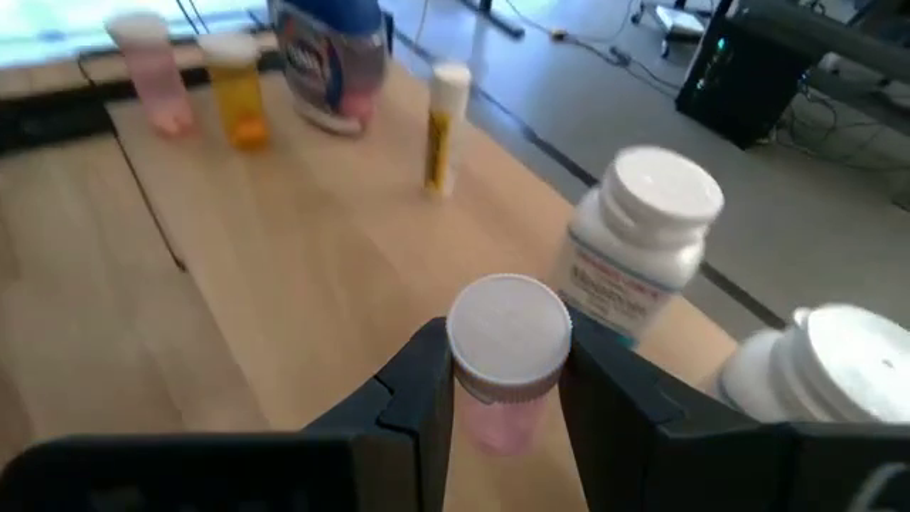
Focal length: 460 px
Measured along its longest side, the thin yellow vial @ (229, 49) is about 6.1 centimeters.
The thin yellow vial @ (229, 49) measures 2.3 centimeters across.
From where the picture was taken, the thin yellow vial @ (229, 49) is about 23.0 centimeters away.
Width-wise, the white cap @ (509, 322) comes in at 2.4 centimeters.
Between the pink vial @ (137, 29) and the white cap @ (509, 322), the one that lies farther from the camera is the pink vial.
